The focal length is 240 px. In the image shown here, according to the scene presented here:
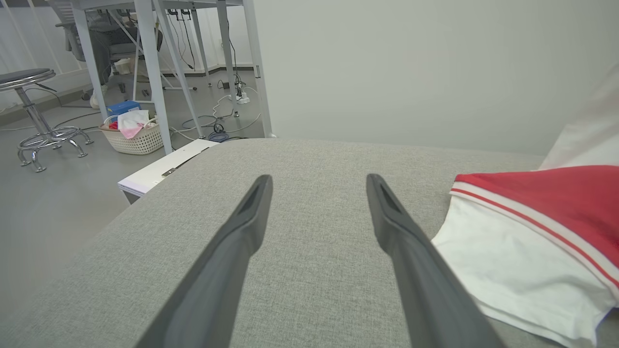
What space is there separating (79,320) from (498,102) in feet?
2.655

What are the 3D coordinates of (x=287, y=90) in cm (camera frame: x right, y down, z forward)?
(-6.2, -22.0, 68.2)

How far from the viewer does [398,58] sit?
56.1 centimetres

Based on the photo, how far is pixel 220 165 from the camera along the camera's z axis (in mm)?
402

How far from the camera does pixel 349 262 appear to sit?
0.732 ft

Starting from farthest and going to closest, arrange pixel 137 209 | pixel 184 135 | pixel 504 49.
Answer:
pixel 184 135 → pixel 504 49 → pixel 137 209

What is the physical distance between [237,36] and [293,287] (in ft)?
9.818

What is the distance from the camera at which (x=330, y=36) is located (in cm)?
57.3

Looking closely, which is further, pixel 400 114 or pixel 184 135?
pixel 184 135

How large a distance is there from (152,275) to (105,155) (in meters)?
1.440

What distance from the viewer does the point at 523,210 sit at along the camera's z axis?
247 mm

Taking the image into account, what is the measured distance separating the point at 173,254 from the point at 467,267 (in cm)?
29.0

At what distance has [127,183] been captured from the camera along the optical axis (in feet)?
2.345

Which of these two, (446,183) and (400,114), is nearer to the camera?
(446,183)

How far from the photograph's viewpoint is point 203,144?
920 mm

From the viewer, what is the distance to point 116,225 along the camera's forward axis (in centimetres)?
30.5

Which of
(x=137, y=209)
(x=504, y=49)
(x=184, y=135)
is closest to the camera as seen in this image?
(x=137, y=209)

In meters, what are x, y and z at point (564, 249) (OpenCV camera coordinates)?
(0.247, 0.080, 0.213)

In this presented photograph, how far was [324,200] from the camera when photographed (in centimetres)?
29.6

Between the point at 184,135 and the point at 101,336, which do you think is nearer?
the point at 101,336

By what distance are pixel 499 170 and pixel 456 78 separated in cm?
31.6

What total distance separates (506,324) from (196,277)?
22.9cm

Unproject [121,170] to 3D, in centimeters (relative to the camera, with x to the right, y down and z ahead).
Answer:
(-91.4, 2.1, 113.1)
